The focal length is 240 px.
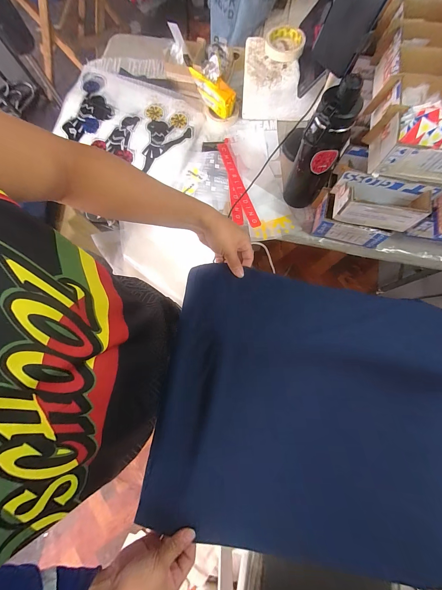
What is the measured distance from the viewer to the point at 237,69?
2.488ft

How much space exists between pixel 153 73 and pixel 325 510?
1180 millimetres

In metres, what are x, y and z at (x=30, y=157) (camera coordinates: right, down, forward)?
(-0.190, -0.137, 0.239)

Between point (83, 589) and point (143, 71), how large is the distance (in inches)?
47.04

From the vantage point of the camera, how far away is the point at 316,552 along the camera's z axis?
0.352 metres

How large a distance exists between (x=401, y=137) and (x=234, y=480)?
65.7 centimetres

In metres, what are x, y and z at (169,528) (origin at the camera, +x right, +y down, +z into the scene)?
(-0.079, 0.356, 0.366)

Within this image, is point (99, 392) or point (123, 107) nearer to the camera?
point (99, 392)

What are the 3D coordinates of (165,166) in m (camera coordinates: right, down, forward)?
(-0.154, -0.359, 0.669)

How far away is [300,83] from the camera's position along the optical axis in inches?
23.51

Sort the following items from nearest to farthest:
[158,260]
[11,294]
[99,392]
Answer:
[11,294] → [99,392] → [158,260]

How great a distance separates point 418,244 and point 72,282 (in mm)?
742

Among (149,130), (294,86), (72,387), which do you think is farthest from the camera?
(149,130)

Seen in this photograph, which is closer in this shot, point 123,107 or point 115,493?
point 123,107

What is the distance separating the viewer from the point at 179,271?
1.102 metres

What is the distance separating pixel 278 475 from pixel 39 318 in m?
0.438

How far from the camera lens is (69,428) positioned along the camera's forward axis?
0.224 metres

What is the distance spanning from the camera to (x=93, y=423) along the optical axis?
0.828 feet

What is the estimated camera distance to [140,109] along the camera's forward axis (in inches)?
27.41

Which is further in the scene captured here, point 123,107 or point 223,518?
point 123,107

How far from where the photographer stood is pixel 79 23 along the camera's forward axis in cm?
177.0

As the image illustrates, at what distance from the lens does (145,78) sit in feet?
2.413

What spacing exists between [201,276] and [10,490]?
0.354m
